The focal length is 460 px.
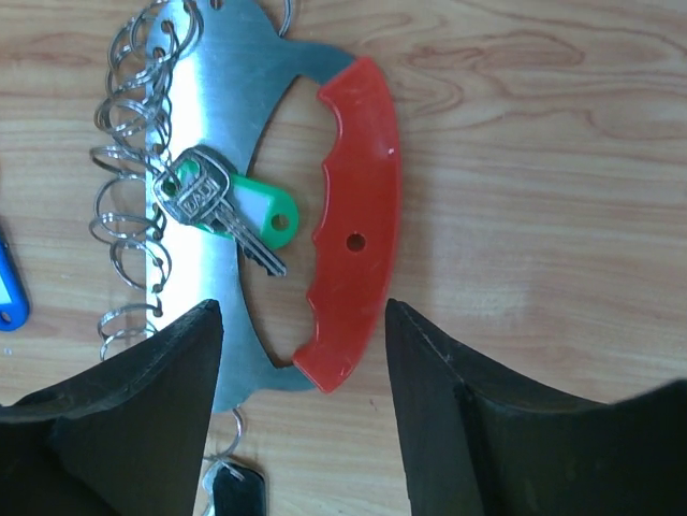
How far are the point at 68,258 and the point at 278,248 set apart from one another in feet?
0.266

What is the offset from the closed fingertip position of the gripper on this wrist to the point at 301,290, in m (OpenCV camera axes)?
(0.003, -0.005, 0.021)

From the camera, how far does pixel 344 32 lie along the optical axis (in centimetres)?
14.7

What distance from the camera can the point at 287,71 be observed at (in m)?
0.146

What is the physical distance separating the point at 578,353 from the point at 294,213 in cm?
11.6

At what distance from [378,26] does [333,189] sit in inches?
2.10

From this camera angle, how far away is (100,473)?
6.1 centimetres

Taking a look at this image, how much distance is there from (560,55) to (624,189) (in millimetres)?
49

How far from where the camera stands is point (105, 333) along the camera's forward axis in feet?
0.572

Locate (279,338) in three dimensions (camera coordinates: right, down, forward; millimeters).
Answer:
(-25, 30, 174)

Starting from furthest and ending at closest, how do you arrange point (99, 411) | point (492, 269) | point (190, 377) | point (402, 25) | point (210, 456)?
point (210, 456)
point (492, 269)
point (402, 25)
point (190, 377)
point (99, 411)

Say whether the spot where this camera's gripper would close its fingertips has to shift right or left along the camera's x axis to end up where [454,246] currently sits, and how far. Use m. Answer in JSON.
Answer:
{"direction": "right", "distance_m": 0.058}

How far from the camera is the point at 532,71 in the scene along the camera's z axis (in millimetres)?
151

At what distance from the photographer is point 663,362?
0.177 m

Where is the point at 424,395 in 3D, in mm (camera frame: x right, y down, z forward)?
(16, 28, 96)

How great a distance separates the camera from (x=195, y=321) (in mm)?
117

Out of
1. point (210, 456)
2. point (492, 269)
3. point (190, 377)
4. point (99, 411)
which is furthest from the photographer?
point (210, 456)

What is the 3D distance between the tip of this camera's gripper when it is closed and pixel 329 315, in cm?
2.3

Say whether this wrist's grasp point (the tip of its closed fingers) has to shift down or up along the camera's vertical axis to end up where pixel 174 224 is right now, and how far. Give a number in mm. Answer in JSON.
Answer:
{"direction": "up", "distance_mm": 29}

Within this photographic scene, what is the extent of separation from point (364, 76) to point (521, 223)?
0.238 ft

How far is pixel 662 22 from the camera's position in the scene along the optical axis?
14.7cm

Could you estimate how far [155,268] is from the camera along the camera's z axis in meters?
0.165

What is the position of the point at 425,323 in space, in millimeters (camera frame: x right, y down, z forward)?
(21, 17, 120)

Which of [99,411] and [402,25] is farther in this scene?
[402,25]

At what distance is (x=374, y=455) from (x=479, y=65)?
149 millimetres

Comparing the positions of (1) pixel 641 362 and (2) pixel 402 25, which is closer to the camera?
(2) pixel 402 25

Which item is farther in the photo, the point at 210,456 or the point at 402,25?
the point at 210,456
